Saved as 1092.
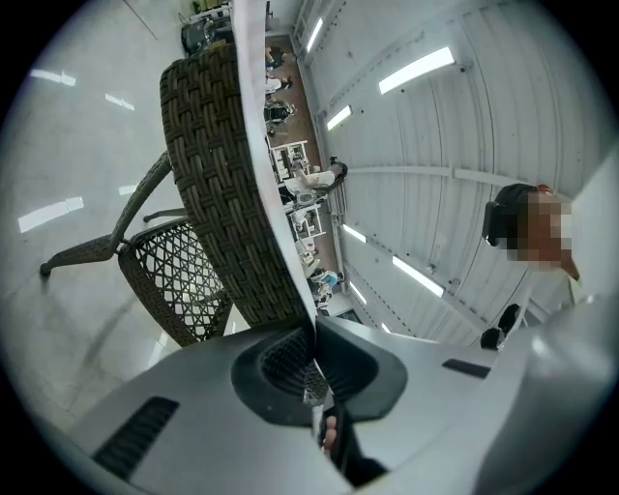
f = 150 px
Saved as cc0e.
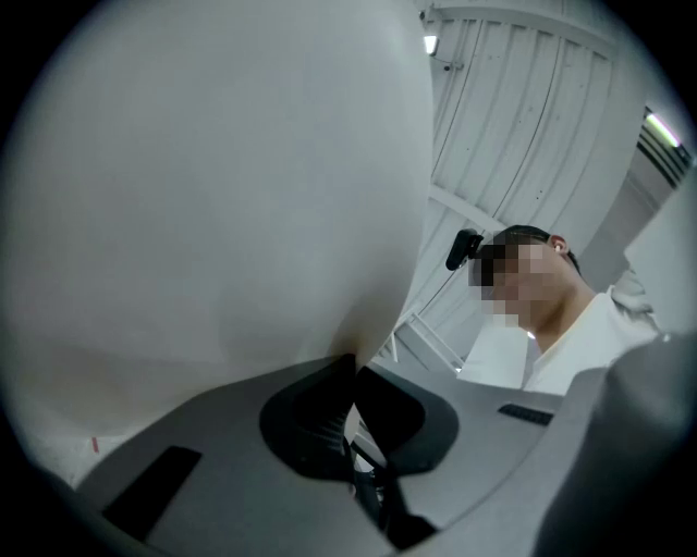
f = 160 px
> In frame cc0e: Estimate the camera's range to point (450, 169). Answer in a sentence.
The camera sees point (450, 169) at a depth of 1.26 m.
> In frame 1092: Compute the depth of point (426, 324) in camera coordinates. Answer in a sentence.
The scene depth at point (426, 324) is 2.63 m.
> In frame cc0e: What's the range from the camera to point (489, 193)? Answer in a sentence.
The distance from the camera to point (489, 193) comes out to 1.10 m.
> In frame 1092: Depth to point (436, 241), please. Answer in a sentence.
The distance from the camera to point (436, 241) comes out to 2.06 m.
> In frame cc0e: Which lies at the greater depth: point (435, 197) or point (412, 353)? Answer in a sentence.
Measured from the camera, the farther of point (435, 197) and point (412, 353) is point (435, 197).
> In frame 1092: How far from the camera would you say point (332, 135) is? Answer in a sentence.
The distance from the camera to point (332, 135) comes out to 3.78 m.
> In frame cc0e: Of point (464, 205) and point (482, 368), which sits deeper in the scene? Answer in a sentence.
From the camera's viewpoint, the farther of point (464, 205) and point (482, 368) is point (464, 205).
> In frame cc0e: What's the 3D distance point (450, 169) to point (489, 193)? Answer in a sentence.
A straight line from point (450, 169) to point (489, 193) would be 0.42 m long.
